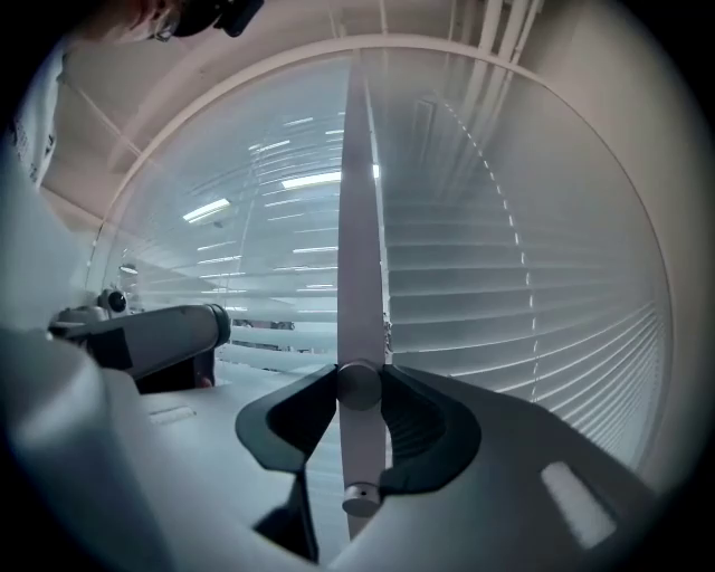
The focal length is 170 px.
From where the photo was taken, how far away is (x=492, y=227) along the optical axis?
148mm

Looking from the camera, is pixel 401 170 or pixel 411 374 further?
pixel 401 170

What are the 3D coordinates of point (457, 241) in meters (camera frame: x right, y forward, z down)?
(0.096, 0.149, -0.040)

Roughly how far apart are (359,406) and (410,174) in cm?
22.4

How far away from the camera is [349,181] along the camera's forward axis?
5.21 inches

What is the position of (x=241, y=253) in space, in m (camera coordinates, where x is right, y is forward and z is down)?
(-0.151, 0.191, -0.038)

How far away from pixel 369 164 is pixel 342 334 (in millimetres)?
145

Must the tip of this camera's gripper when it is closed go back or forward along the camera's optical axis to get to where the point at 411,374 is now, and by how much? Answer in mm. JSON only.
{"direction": "back", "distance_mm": 26}

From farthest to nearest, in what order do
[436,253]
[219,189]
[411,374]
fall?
[219,189] > [436,253] > [411,374]

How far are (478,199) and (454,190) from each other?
1.21 inches

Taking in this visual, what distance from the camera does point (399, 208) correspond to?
16.1 centimetres

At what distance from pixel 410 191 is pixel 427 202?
0.022m

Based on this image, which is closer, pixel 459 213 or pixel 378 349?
pixel 378 349

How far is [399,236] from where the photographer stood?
0.155m

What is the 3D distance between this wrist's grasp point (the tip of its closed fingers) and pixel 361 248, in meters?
0.078

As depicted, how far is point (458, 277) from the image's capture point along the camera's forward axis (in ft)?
0.470

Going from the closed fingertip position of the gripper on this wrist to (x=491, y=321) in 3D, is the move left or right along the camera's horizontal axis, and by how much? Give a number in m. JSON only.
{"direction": "right", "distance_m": 0.131}

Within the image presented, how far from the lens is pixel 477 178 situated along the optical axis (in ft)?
0.533

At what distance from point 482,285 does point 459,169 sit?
146 mm

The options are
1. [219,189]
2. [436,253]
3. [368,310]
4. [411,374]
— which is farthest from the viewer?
[219,189]

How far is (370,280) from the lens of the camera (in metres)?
0.112

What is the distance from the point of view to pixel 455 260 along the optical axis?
0.146m

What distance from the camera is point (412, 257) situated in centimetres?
15.0

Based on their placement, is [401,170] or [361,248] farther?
[401,170]

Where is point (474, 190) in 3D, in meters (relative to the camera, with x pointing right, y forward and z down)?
(0.134, 0.159, -0.107)

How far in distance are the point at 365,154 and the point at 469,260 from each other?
141 millimetres

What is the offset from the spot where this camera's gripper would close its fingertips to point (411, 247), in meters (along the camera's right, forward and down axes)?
(0.056, 0.045, -0.086)
